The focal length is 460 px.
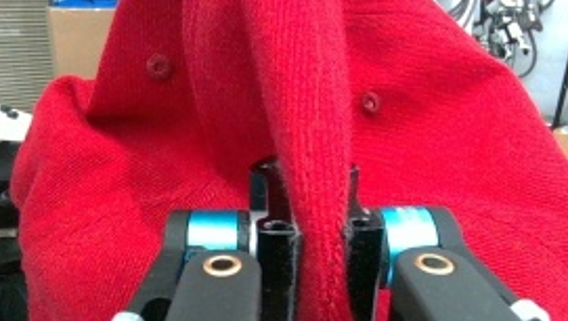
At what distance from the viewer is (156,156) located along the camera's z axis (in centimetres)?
13.9

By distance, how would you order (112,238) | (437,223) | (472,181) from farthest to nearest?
(472,181), (112,238), (437,223)

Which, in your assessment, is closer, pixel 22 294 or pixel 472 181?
pixel 472 181

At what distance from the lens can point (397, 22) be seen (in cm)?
15.1

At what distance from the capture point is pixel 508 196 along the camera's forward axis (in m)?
0.129

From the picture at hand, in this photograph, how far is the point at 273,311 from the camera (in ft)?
0.285

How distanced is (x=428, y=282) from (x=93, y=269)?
76 mm

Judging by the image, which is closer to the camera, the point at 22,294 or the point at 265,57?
the point at 265,57

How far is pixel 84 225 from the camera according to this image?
0.116 m

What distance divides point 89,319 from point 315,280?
0.176ft

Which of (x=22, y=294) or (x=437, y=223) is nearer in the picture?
(x=437, y=223)

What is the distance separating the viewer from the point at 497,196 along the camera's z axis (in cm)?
13.0

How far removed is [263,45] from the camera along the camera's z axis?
92 millimetres

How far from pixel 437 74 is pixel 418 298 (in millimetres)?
95

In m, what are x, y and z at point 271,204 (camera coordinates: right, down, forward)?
(-0.003, 0.010, 0.098)

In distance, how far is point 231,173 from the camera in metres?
0.133

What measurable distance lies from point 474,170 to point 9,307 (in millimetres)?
179

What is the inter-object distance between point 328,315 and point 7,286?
0.497 feet

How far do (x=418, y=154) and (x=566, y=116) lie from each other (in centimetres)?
339.6

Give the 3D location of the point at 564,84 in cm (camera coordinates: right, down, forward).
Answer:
(173.5, -46.5, 296.1)

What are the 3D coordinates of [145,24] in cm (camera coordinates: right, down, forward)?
(-3.9, -3.9, 12.8)

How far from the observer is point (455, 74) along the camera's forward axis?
0.144 meters

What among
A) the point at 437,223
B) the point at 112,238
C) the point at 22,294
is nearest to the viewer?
the point at 437,223
